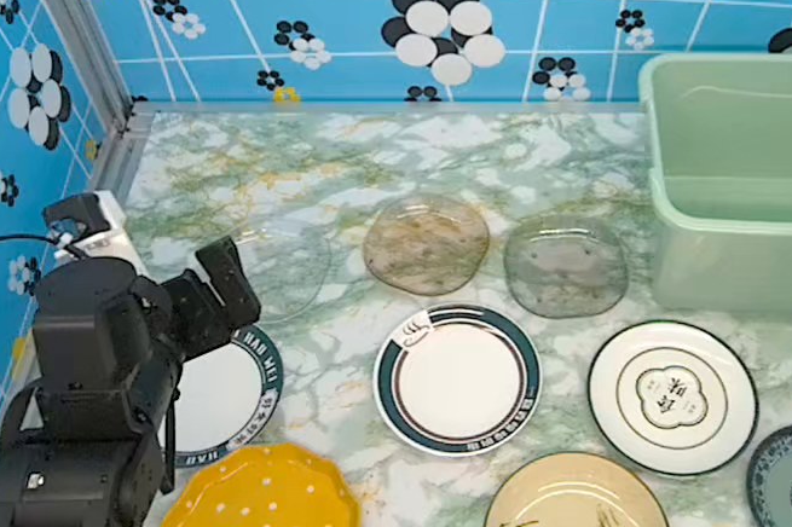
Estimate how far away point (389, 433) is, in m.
0.92
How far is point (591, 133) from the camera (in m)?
1.21
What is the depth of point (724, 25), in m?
1.17
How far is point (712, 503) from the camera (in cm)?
88.5
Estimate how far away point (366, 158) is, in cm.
117.4
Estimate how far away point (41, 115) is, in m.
1.10
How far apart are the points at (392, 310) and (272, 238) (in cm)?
18.1
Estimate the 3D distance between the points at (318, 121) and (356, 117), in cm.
5.1
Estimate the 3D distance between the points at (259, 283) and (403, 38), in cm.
37.8
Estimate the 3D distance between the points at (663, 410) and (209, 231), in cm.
58.3
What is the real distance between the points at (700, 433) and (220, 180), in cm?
66.6
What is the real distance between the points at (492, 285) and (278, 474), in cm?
31.5
